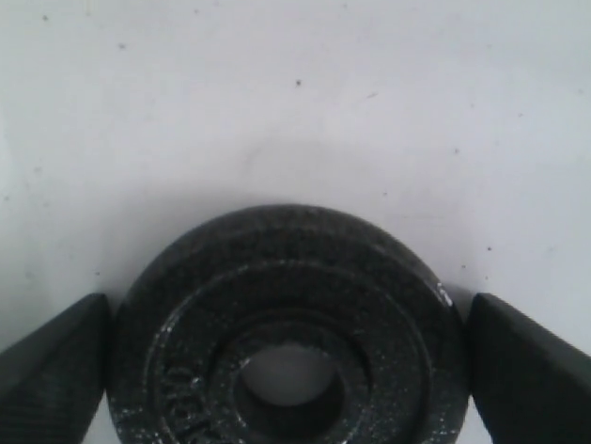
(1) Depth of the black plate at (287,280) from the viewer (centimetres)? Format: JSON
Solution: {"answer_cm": 10.3}
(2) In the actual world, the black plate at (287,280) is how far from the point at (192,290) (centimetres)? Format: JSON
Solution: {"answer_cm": 2.1}
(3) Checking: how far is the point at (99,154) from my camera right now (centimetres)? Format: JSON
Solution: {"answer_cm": 11.4}
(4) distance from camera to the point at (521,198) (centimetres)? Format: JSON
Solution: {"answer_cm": 12.0}
